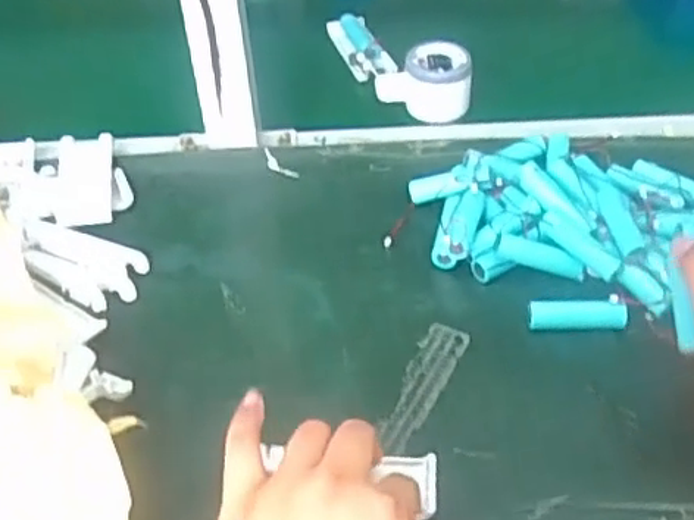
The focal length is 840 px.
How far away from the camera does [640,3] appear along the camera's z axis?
1.016 metres

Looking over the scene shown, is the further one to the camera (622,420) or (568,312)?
(568,312)

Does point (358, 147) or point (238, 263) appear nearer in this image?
point (238, 263)

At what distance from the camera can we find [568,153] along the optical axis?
671 millimetres

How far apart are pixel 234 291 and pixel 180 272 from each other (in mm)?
45

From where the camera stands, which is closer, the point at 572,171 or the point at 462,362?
the point at 462,362

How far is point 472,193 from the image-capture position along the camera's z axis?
2.086 ft

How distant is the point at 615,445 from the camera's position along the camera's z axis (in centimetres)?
50.1

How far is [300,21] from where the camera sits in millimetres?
1201

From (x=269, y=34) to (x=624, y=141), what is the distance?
635 millimetres

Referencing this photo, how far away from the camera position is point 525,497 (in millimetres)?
478

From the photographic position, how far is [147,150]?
0.720 m

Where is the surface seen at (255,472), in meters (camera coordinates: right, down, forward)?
(-0.046, 0.106, 0.424)

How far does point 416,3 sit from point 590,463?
2.327ft

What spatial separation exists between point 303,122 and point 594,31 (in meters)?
0.448

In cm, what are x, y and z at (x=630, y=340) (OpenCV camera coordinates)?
(19.3, 5.5, 56.2)

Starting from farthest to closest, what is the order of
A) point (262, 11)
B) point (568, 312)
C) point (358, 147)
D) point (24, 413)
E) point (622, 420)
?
point (262, 11)
point (358, 147)
point (568, 312)
point (622, 420)
point (24, 413)

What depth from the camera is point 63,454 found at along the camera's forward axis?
45.0 cm

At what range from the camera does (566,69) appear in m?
1.073

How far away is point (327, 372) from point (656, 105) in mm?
705

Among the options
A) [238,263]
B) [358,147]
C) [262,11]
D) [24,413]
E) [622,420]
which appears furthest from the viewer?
[262,11]

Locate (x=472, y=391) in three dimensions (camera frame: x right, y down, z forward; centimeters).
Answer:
(8.1, 8.4, 53.6)

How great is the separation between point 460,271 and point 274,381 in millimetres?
161
